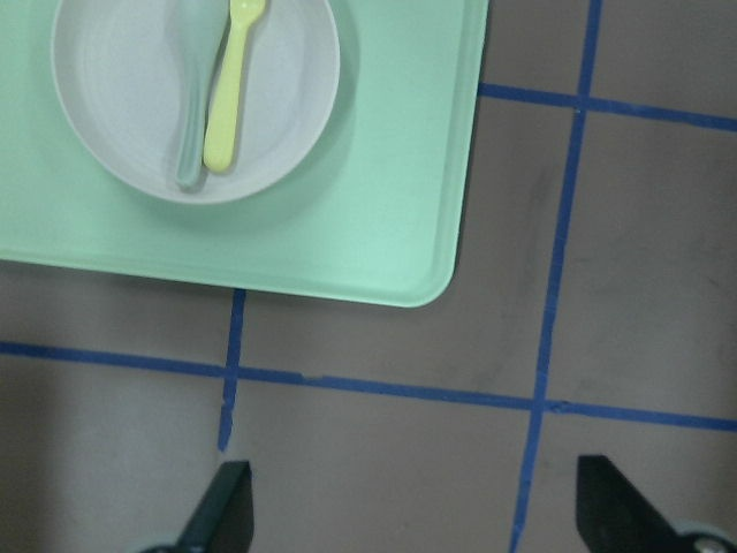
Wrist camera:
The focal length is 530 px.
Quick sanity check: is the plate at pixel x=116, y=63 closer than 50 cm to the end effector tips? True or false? true
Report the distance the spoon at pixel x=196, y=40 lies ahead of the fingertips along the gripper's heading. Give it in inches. 10.0 in
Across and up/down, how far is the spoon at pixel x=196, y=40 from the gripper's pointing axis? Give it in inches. 5.6 in left, then 8.2 in up
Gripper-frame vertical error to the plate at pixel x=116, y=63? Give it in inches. 7.5 in up
